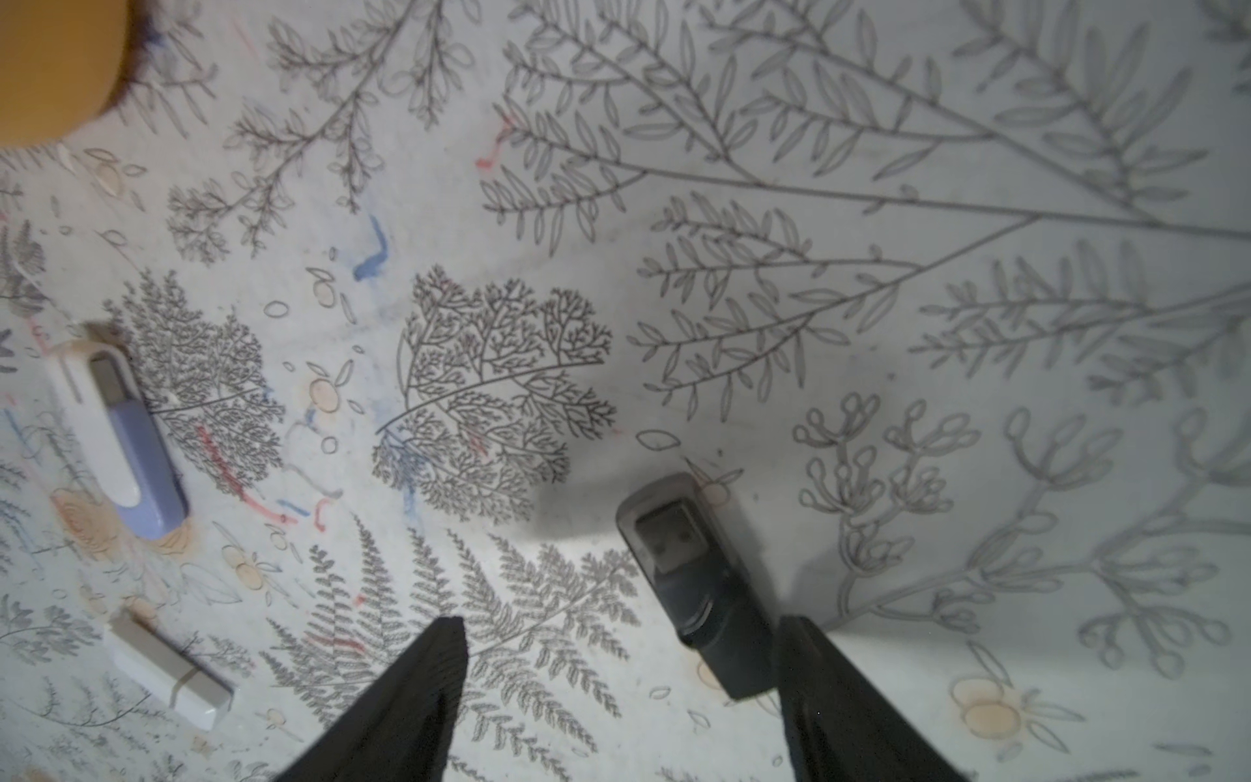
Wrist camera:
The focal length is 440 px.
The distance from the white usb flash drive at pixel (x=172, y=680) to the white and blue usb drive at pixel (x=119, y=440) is 103 millimeters.
